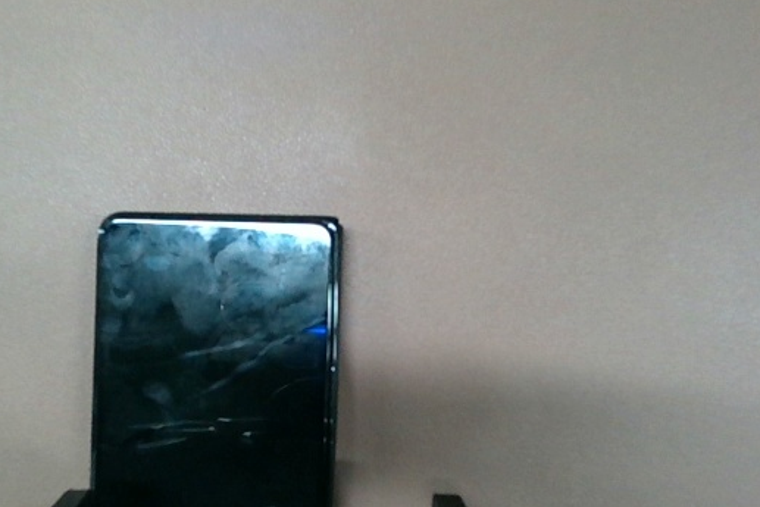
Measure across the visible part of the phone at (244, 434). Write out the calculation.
Physical size: about 7.2 cm
Edge pixels: (92, 430), (333, 437)
Size in the image = sqrt((333 - 92)^2 + (437 - 430)^2) = 241 px
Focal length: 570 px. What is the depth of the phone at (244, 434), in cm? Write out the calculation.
Distance from the camera = focal length * physical size / size in the image = 570 * 7.2 / 241 = 17.0 cm
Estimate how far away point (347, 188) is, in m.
0.175
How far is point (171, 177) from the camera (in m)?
0.177
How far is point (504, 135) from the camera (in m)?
0.173
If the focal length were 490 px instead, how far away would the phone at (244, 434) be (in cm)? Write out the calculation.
Distance from the camera = focal length * physical size / size in the image = 490 * 7.2 / 241 = 14.6 cm
